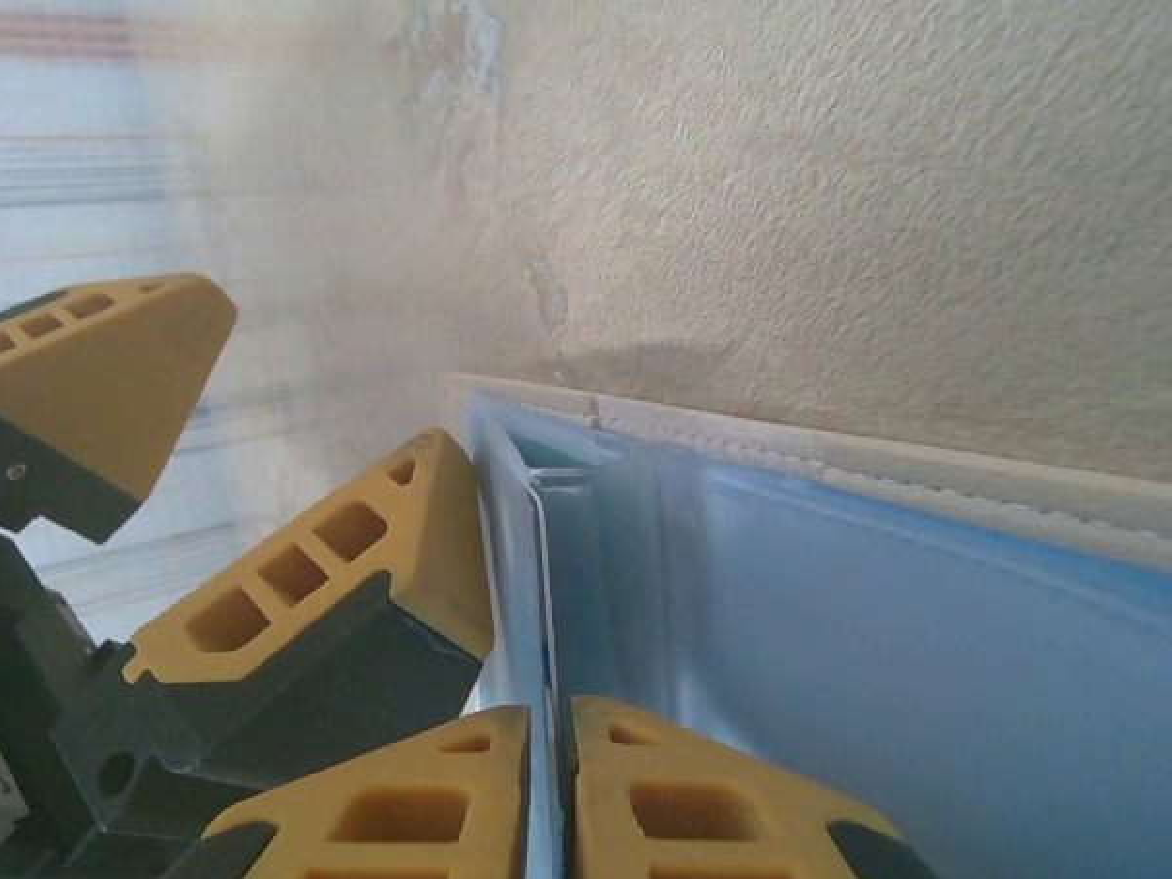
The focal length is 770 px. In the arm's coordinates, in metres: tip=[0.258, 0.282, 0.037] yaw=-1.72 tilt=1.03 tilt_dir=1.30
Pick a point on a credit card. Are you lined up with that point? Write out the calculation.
Credit card: at (547, 581)
Going straight down, the gripper lands at: (706, 672)
Gap right in the image: about -0.021 m
Gap up in the image: about 0.007 m
Image right, in the arm's axes = (cos(yaw), sin(yaw)) = (cos(-1.72), sin(-1.72)) = (-0.149, -0.989)
Image up, in the arm's axes = (-sin(yaw), cos(yaw)) = (0.989, -0.149)
Move = gap right * image right + gap up * image up = -0.021 * (-0.149, -0.989) + 0.007 * (0.989, -0.149) = (0.010, 0.020) m
Target = tip + move = (0.258, 0.282) + (0.010, 0.020) = (0.268, 0.302) m
Length of the move = sqrt(0.010^2 + 0.020^2) = 0.022 m
Lined up (within 0.02 m)? 0.022 >= 0.02, so no
